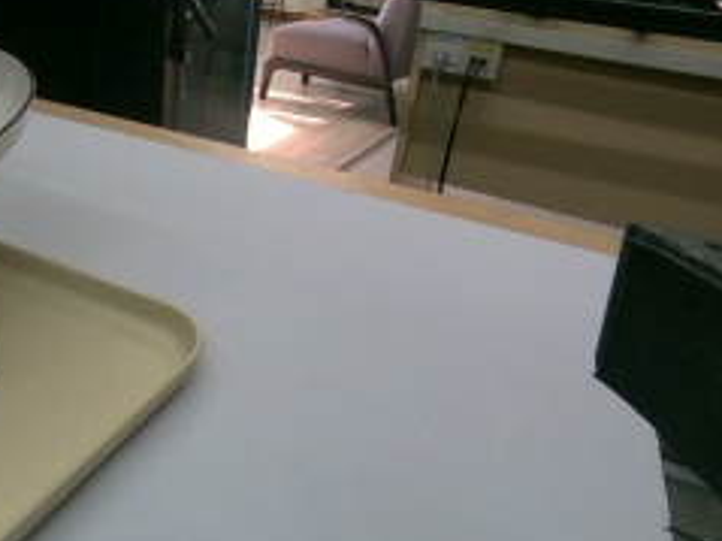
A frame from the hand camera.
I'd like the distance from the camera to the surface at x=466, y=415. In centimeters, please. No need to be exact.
28 cm.
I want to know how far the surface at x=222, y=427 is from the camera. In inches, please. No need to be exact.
10 in.
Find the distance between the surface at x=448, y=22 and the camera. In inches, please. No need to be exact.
58 in.
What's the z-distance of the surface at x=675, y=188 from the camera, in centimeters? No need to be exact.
151 cm.
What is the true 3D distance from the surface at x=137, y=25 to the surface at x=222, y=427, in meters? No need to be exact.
1.49 m.
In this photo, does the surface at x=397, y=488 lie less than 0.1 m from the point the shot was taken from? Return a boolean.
False
